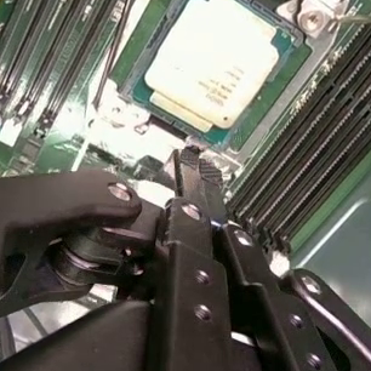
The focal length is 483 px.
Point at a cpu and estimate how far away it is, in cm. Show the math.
Location: (214, 60)
Endpoints: (183, 108), (247, 9)
Size in the image = sqrt((247 - 183)^2 + (108 - 9)^2) = 118 px
Physical size ≈ 4.4 cm
Depth = focal length * physical size / size in the image = 483 * 4.4 / 118 = 18.0 cm
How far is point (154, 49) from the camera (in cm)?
18.9
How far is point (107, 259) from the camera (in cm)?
11.5
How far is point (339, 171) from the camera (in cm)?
21.6
